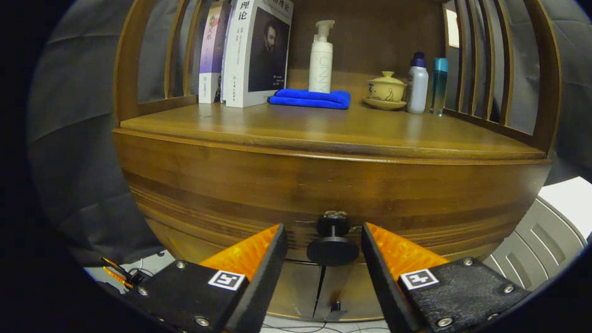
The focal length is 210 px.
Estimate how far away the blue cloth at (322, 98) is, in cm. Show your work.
Real span ≈ 13.3 cm
Edge pixels: (274, 95), (350, 100)
Span in the image = √((350 − 274)² + (100 − 95)²) = 76 px
Depth = focal length × real span / span in the image = 210 × 13.3 / 76 = 36.8 cm
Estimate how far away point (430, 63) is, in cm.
43.6
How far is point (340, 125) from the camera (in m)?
0.208
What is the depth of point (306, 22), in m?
0.423
